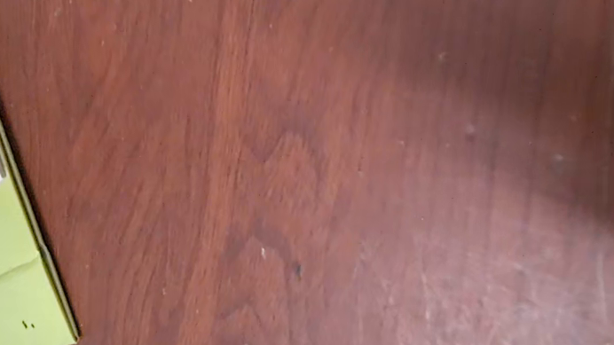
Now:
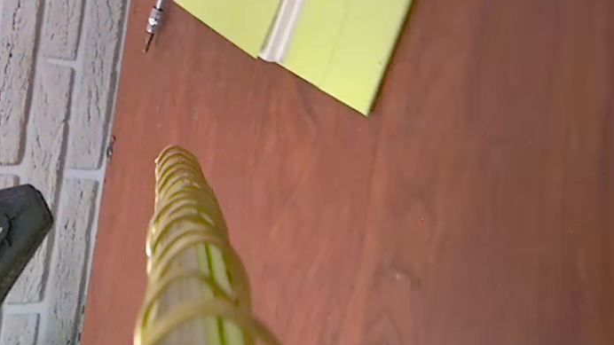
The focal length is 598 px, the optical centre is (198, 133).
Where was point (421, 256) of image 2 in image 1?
[303, 224]
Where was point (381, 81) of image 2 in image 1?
out of view
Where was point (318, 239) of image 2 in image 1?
[140, 175]
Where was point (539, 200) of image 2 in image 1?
[524, 160]
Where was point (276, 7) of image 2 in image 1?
out of view
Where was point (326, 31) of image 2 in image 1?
out of view
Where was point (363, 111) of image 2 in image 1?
out of view
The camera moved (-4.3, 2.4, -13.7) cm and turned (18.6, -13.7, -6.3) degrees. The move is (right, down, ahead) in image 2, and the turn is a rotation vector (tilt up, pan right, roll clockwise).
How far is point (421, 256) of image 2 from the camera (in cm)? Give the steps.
Match in image 1: (303, 224)
Lens distortion: small, but non-square pixels can throw off triangulation
Estimated depth ≈ 27.2 cm
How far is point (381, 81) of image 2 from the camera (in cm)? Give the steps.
Match in image 1: out of view, so can't triangulate
Estimated depth ≈ 30.1 cm
